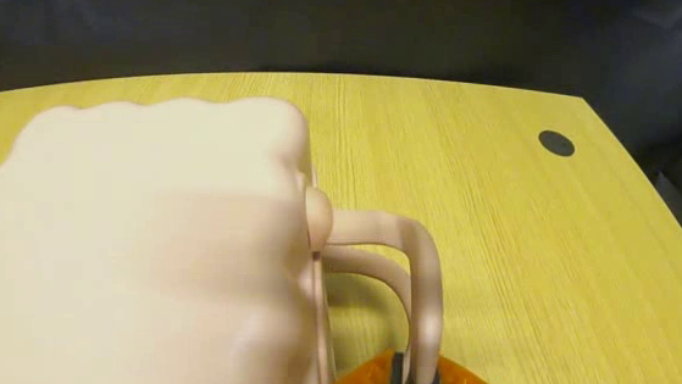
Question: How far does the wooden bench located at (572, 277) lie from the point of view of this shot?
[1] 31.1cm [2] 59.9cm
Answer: 1

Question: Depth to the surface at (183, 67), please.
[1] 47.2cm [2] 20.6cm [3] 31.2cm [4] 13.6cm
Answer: 1

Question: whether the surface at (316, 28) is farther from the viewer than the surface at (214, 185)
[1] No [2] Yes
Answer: 2

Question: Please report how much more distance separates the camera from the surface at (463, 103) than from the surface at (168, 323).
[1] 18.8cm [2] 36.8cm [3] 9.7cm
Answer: 2

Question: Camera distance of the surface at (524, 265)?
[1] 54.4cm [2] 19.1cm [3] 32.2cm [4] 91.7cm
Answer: 3

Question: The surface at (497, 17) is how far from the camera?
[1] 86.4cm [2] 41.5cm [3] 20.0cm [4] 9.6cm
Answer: 2

